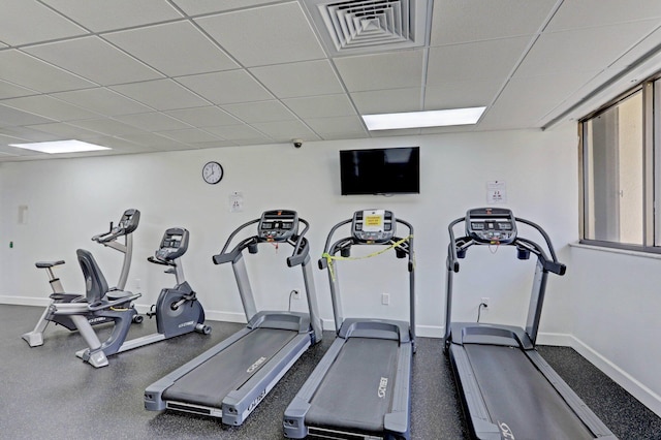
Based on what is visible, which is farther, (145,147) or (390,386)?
(145,147)

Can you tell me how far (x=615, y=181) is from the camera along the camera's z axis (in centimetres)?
319

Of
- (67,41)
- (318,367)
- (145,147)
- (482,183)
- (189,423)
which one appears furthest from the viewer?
(145,147)

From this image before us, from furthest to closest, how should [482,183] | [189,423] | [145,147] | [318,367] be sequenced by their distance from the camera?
1. [145,147]
2. [482,183]
3. [318,367]
4. [189,423]

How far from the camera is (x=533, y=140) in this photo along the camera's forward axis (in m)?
3.78

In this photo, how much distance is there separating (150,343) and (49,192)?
12.0 feet

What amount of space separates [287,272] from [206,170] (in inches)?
75.5

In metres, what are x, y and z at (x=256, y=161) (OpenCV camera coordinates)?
(-1.04, -0.82, 4.62)

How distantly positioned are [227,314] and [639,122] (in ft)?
16.6

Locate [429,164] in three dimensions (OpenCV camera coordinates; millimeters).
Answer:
(1220, -684, 4062)

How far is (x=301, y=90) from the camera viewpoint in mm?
2701

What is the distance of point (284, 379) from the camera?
3.07 m

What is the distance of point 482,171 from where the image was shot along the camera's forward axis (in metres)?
3.92

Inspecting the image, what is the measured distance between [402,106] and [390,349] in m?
2.35

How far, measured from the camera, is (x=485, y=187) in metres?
3.91

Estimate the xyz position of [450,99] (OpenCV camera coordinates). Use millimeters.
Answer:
(1067, -1067, 2912)

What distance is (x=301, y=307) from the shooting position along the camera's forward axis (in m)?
4.50

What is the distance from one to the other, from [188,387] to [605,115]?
459 centimetres

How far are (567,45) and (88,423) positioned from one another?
419 cm

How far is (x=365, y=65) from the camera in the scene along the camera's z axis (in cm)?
229

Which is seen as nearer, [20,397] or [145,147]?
[20,397]

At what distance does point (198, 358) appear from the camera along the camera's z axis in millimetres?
3080

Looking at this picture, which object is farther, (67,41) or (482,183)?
(482,183)
